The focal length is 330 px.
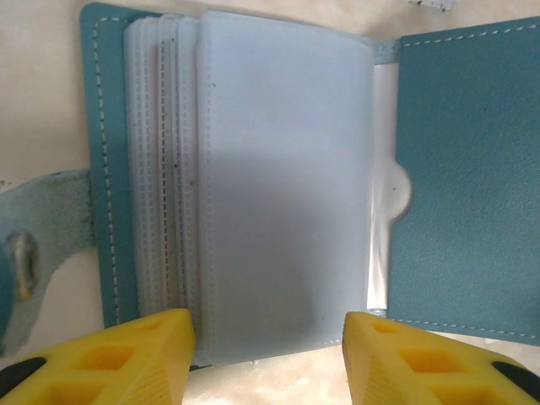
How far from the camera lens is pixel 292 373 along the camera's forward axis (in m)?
0.118

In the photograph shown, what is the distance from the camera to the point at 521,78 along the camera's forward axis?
0.320 feet

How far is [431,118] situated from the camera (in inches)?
4.28

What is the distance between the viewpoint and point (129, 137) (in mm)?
86

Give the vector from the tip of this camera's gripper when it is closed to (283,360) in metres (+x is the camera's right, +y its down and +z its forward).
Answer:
(0.006, 0.021, 0.023)

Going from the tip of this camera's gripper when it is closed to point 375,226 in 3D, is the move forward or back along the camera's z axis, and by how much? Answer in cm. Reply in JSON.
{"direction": "forward", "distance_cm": 2.6}

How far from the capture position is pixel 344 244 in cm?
10.8

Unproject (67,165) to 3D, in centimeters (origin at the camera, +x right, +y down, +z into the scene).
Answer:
(-5.2, -1.0, 8.7)

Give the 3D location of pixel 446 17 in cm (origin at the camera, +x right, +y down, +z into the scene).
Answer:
(7.6, -7.8, 13.6)

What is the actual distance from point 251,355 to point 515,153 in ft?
0.333

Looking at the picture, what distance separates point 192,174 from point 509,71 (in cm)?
9.8

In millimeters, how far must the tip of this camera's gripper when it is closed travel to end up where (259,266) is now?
17

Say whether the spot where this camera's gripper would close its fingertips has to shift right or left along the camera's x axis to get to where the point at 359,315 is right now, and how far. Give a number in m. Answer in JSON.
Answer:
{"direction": "right", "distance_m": 0.024}

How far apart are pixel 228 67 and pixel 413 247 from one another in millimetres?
86

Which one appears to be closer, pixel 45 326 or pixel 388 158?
pixel 45 326

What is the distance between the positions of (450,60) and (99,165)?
4.31 inches

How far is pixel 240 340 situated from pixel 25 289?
0.057 m

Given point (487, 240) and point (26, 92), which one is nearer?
point (26, 92)

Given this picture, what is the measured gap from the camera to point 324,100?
0.323 ft

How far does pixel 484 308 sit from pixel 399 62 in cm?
8.9

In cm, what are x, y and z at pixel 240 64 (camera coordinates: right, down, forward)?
(-0.6, -3.7, 8.7)

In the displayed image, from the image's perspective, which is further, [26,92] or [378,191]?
[378,191]

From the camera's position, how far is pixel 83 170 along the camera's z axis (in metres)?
0.088

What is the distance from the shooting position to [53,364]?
61 mm

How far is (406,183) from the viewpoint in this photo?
0.115 meters
